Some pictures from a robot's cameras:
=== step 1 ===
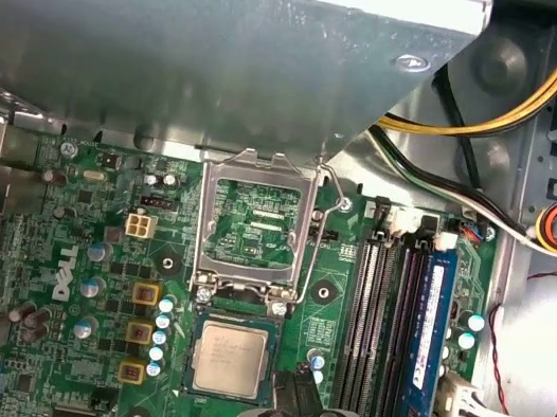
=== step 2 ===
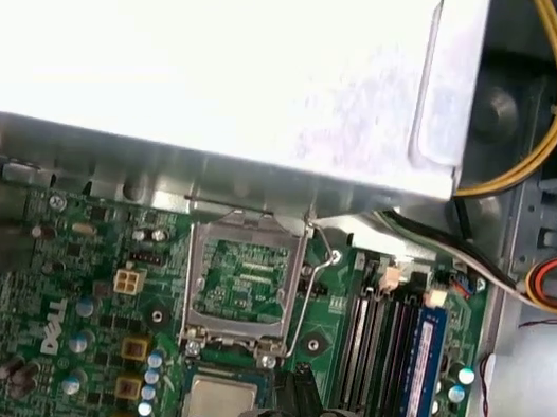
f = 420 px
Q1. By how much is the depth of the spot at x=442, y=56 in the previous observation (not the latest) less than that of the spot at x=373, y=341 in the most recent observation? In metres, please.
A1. 0.127 m

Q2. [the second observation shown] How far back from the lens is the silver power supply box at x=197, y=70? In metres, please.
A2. 0.059 m

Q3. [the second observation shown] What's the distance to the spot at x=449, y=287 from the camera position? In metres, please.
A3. 0.205 m

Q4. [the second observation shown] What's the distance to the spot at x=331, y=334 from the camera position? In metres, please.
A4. 0.200 m

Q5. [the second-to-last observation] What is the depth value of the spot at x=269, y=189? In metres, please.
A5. 0.201 m

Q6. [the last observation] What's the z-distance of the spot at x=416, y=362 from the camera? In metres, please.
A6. 0.186 m

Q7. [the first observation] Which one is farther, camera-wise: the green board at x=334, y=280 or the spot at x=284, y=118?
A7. the green board at x=334, y=280

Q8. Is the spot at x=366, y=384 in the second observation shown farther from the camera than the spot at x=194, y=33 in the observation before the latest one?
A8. yes

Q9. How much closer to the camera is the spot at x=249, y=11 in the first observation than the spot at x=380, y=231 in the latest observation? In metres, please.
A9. 0.145 m

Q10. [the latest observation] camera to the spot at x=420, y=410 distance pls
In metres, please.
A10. 0.174 m

